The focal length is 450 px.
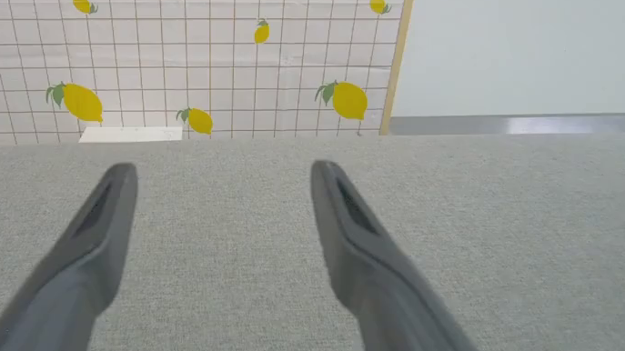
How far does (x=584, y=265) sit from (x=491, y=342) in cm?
11.3

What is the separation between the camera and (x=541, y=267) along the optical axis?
0.343 m

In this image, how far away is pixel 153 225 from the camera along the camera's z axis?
1.082ft

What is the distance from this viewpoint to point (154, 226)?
328 millimetres

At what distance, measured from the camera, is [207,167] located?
416mm

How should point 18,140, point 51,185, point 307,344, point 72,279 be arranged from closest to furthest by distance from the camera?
point 72,279
point 307,344
point 51,185
point 18,140

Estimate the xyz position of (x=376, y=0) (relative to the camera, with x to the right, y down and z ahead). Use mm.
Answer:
(126, -354, 926)

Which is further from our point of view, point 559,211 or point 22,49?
point 22,49

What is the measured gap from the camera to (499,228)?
0.374m

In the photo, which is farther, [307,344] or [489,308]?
[489,308]

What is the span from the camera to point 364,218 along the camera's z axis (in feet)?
0.328

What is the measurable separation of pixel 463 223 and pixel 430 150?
0.127 meters

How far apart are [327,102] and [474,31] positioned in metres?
0.454

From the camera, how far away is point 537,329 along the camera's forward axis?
296mm

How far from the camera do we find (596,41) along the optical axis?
1302mm

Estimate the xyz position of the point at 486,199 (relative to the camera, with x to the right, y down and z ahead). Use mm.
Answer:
(139, 19, 410)

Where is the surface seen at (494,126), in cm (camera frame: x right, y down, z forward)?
(49.4, -14.0, 137.7)

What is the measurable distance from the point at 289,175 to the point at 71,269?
342 millimetres

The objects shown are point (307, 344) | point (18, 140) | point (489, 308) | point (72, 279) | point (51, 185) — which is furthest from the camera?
point (18, 140)

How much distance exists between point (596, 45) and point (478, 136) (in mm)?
996

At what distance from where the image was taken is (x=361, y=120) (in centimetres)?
106.4

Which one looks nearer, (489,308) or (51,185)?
(489,308)

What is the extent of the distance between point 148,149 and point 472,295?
315 mm
